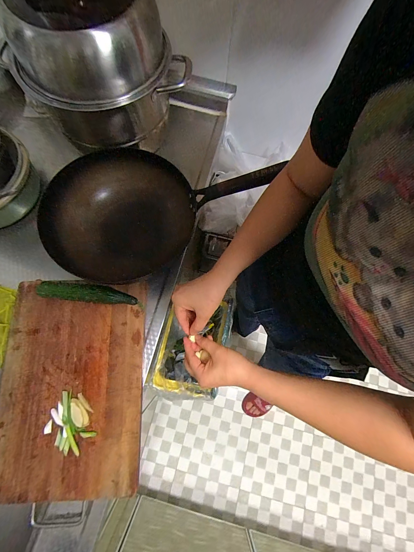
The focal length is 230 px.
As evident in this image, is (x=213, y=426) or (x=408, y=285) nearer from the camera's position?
(x=408, y=285)

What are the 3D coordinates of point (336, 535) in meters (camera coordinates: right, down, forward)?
(0.562, 1.127, 1.016)

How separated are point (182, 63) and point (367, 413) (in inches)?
28.57

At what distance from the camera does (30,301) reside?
0.47 meters

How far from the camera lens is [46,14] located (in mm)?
426

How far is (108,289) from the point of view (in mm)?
463

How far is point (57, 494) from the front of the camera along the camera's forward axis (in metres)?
0.39

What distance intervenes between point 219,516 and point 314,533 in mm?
426

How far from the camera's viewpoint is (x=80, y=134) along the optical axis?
48.2cm

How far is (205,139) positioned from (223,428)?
1.23 meters

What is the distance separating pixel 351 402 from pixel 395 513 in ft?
4.42

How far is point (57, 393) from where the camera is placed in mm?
431

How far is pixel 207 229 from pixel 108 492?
676mm

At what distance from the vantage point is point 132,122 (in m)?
0.48

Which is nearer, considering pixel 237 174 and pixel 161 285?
pixel 161 285

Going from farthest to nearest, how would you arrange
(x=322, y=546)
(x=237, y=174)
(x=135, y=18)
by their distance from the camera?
(x=322, y=546) > (x=237, y=174) > (x=135, y=18)

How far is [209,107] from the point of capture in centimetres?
66.9

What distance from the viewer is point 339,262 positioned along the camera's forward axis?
24.3cm

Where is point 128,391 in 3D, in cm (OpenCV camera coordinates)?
(-14.6, 21.6, 43.7)

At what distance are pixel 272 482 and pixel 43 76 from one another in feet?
5.12

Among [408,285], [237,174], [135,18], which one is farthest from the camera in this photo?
[237,174]

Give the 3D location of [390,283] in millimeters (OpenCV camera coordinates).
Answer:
(166, 7, 211)

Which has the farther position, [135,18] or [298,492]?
[298,492]
